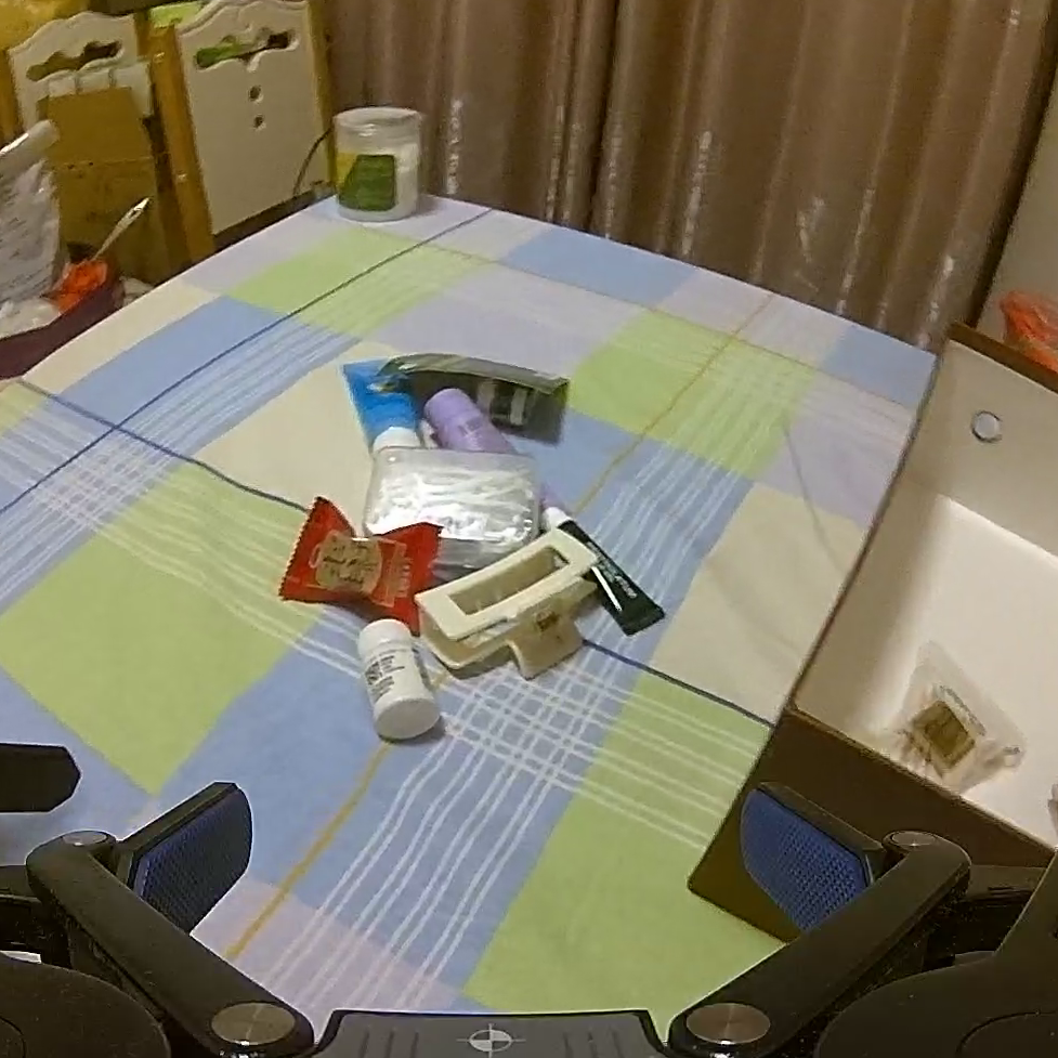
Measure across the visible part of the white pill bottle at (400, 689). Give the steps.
Physical size ≈ 5.4 cm
Opposite edges: (384, 618), (412, 741)
Size in the image = √((412 - 384)² + (741 - 618)²) = 126 px
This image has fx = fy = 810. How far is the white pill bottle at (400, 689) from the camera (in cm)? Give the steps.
Distance from the camera = focal length × physical size / size in the image = 810 × 5.4 / 126 = 34.7 cm
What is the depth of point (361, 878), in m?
0.289
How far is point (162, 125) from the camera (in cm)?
102.7
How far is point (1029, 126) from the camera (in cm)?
97.4
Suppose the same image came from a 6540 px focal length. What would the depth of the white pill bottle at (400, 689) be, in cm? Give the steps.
Distance from the camera = focal length × physical size / size in the image = 6540 × 5.4 / 126 = 280.3 cm
